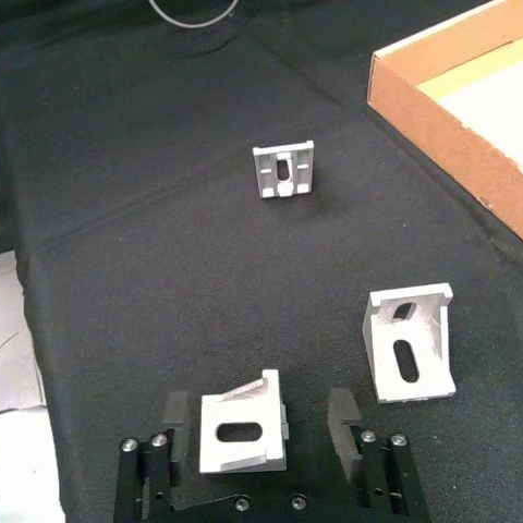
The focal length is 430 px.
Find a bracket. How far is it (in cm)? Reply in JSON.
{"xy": [405, 321], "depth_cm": 21.1}
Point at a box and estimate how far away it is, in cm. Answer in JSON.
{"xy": [478, 87], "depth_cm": 31.0}
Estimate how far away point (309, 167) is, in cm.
26.0
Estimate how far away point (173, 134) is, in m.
0.333
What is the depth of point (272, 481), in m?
0.197
